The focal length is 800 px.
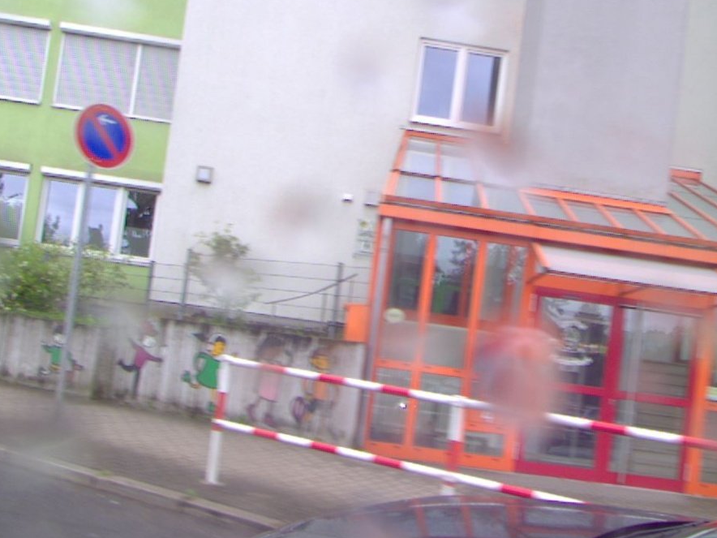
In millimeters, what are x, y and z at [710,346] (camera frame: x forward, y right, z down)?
(9322, 4281, 900)

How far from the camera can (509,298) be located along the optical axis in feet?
38.1

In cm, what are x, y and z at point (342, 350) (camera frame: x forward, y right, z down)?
(941, -17, 93)

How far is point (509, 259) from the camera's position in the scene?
11711 millimetres

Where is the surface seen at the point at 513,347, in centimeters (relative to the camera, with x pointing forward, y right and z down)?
(1154, 229, 111)

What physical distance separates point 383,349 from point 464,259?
142 centimetres

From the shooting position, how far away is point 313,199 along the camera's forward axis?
1623cm

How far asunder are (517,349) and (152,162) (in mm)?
12215

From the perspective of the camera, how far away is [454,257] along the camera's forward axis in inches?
378

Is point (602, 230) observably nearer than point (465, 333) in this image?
Yes

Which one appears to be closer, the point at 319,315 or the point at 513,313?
the point at 513,313

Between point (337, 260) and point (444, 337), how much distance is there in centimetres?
493

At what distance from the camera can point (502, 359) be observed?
1153cm

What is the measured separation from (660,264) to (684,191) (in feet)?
24.2

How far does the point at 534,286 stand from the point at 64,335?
6.41 metres

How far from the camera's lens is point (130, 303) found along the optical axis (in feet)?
62.0

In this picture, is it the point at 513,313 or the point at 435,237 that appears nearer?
the point at 435,237

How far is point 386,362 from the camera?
949 centimetres

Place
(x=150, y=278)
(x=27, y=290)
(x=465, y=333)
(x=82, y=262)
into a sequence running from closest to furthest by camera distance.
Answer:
(x=465, y=333)
(x=27, y=290)
(x=82, y=262)
(x=150, y=278)

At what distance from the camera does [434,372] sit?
31.1ft

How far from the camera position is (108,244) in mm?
19103

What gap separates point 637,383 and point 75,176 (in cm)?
1350

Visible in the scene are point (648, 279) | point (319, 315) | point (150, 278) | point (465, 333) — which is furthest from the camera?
point (150, 278)
